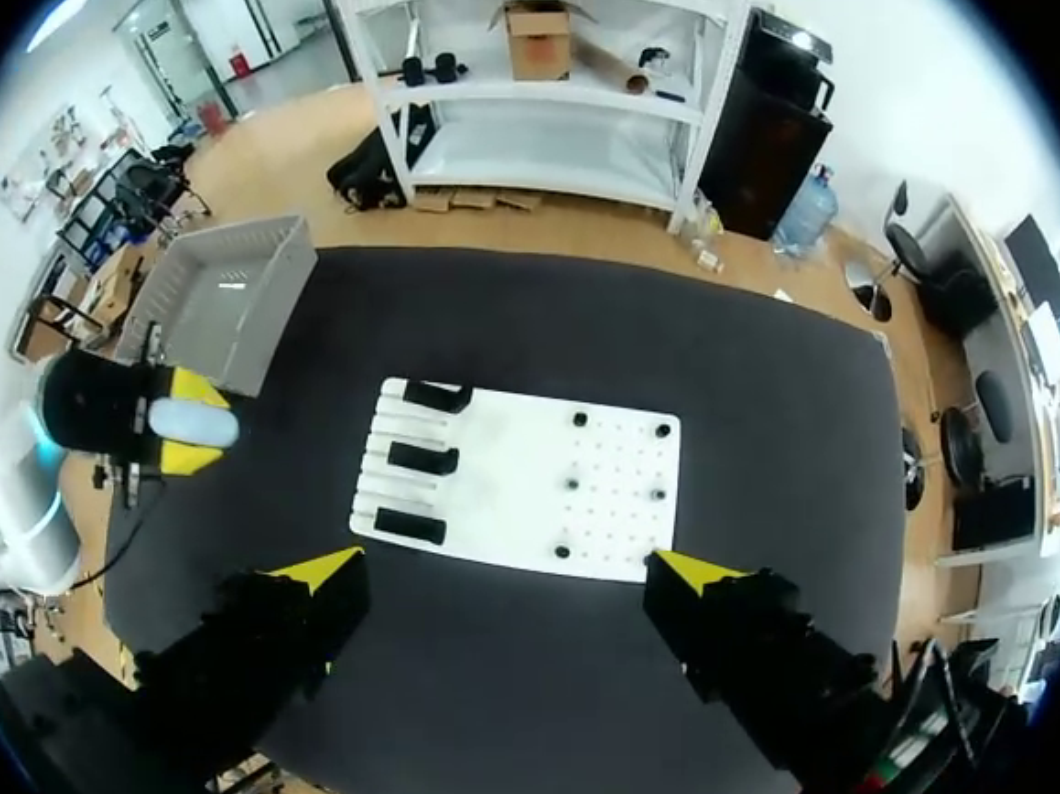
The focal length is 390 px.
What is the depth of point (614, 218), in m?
1.386
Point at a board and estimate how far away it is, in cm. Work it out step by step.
Location: (597, 489)
Endpoints: (506, 566), (528, 396)
Span in pixels = √((528 − 506)² + (566 − 396)²) = 171 px
True span ≈ 15.8 cm
Distance from the camera = focal length × true span ÷ span in pixels = 390 × 15.8 ÷ 171 = 36.0 cm
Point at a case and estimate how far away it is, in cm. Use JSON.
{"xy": [194, 423], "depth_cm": 14.6}
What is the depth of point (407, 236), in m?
1.398
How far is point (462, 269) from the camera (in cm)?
42.4
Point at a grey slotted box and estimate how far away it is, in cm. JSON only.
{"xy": [229, 297], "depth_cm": 45.1}
